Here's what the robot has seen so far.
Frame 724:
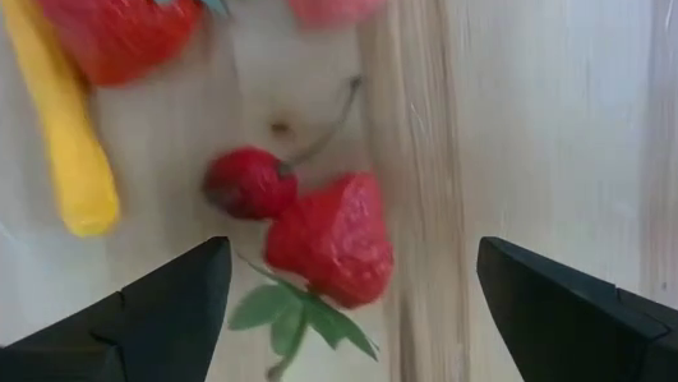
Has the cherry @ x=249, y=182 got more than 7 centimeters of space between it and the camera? Yep.
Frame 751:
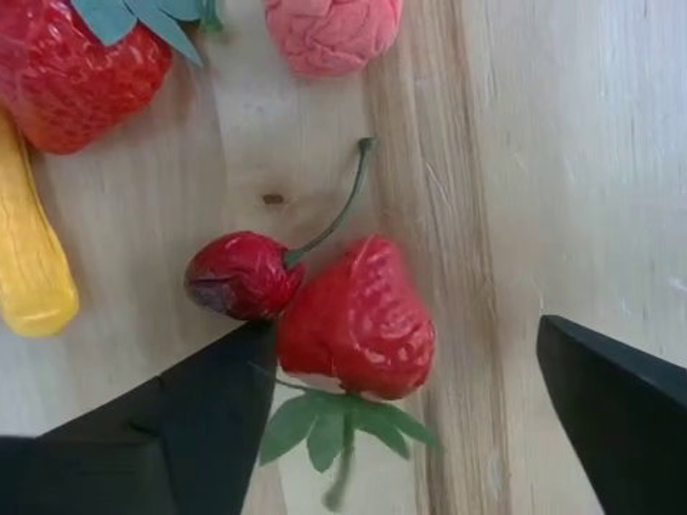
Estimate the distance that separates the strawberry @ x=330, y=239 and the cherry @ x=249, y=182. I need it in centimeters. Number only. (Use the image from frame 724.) 2.4
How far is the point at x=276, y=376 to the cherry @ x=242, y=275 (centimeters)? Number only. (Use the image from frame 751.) 3.0
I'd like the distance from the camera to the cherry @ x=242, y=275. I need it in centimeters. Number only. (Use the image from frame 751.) 9.4
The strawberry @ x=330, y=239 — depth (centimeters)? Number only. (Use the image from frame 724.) 9.6
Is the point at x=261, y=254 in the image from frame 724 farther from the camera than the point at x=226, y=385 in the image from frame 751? Yep.
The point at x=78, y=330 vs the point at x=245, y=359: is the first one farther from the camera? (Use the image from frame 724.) Nope.
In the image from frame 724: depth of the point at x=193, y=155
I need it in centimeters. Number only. 11.2
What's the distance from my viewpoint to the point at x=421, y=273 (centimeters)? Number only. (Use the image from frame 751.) 11.1
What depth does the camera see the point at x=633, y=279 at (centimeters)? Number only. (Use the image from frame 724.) 13.0
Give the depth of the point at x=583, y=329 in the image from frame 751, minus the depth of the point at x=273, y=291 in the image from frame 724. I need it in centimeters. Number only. -2.3
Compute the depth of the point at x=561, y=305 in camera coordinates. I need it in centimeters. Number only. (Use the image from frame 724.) 7.9
